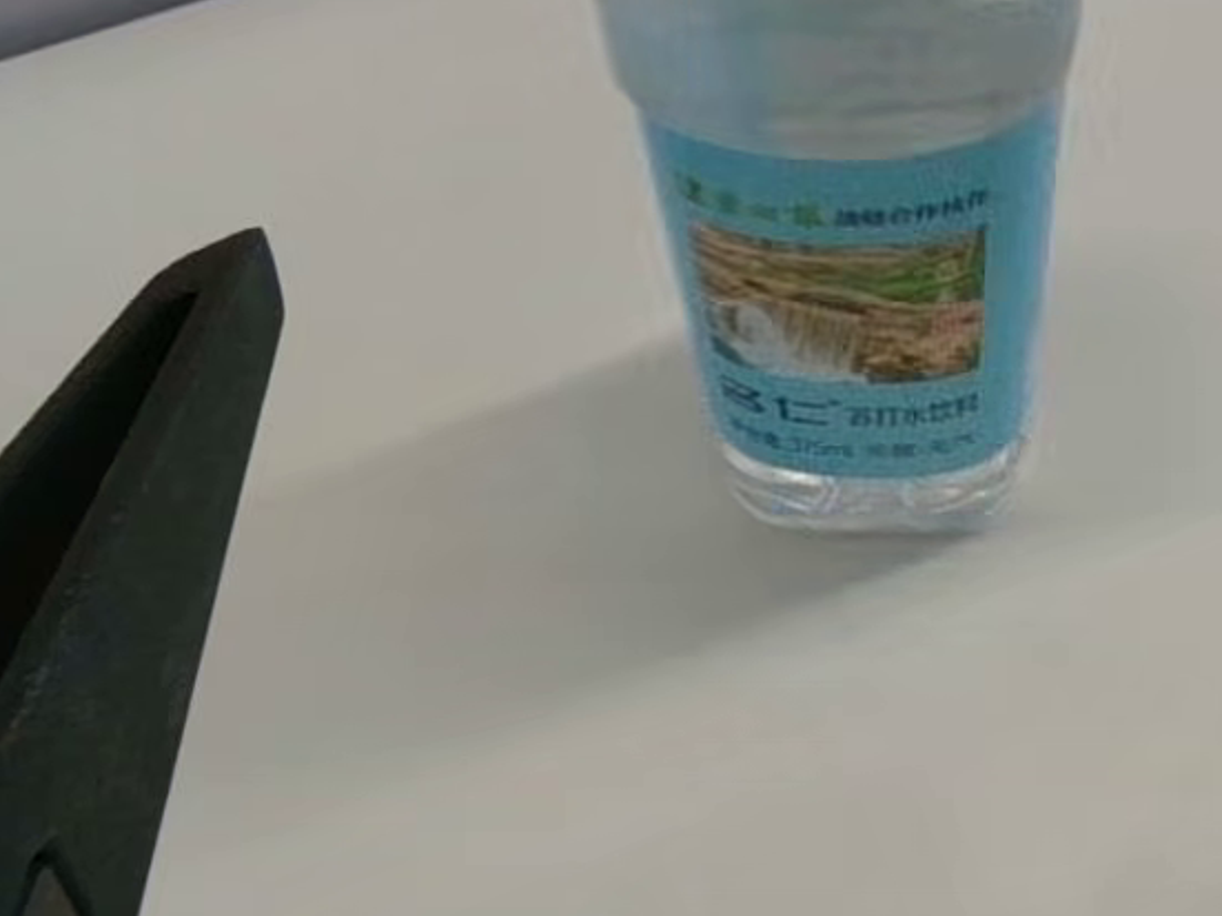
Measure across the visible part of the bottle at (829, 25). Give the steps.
Real span ≈ 5.7 cm
Edges: (604, 25), (1076, 25)
Apparent span = 1076 − 604 = 472 px
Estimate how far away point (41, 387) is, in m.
0.31
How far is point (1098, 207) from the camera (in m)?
0.30
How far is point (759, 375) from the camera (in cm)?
21.4
